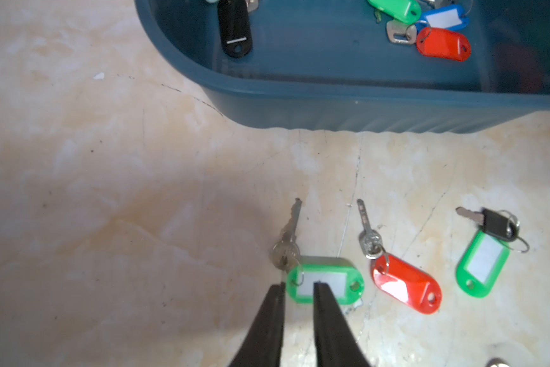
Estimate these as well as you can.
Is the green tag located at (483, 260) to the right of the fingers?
yes
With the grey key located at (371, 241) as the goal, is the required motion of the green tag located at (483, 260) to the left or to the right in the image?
left
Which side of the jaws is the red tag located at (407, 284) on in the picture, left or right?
right
